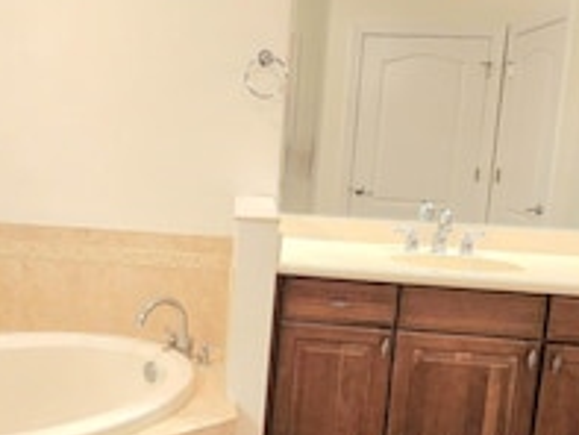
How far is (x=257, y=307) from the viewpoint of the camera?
8.47 ft

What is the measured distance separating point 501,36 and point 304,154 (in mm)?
768

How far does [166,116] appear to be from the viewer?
10.1ft

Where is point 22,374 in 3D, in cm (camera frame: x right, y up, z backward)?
(-98, -57, -284)

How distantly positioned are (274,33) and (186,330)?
1.12 m

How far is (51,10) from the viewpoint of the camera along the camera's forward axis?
3.01m

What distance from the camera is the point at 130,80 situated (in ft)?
10.0

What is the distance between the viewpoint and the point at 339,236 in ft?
10.4

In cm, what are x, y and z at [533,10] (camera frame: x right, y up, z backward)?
(79, 70, -310)

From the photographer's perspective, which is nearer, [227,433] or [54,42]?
[227,433]

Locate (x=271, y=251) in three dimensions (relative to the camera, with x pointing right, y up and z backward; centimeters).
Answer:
(-7, -11, -256)

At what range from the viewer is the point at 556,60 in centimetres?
313

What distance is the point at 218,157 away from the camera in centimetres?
311

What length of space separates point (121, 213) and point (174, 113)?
43cm

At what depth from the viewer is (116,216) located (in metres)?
3.12

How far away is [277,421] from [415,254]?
30.8 inches

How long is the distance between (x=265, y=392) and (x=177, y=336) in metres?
0.50

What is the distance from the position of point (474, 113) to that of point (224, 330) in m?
1.19

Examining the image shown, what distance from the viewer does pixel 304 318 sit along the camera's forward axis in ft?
8.73

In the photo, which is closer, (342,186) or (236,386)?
(236,386)
